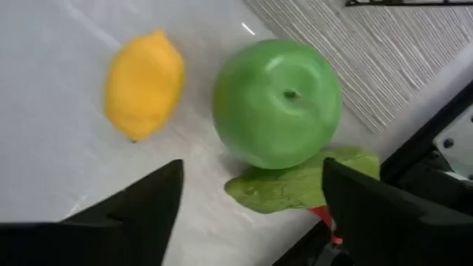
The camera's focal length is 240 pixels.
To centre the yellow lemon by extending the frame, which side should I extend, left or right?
left
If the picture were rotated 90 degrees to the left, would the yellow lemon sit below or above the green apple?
below
